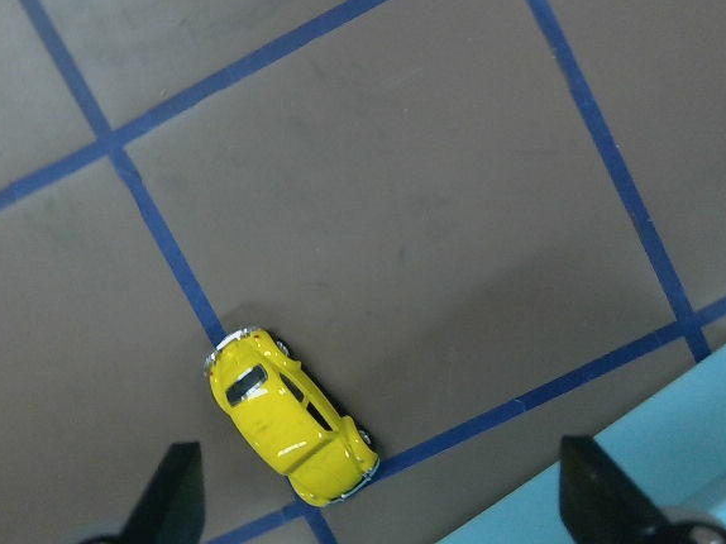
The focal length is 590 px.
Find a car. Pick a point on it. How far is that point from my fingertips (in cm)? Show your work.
Where the fingertips would meet: at (377, 452), depth ≈ 16.0 cm
Car: at (315, 445), depth ≈ 31.4 cm
Forward = object depth − fingertip depth = 31.4 − 16.0 = 15.4 cm
Right of the fingertips ≈ -2.2 cm
Down from the fingertips ≈ 5.2 cm
Total distance = √(forward² + right² + down²) = √(15.4² + (-2.2)² + 5.2²) = 16.4 cm
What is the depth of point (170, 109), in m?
0.324
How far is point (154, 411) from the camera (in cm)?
34.7
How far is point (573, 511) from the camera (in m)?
0.137
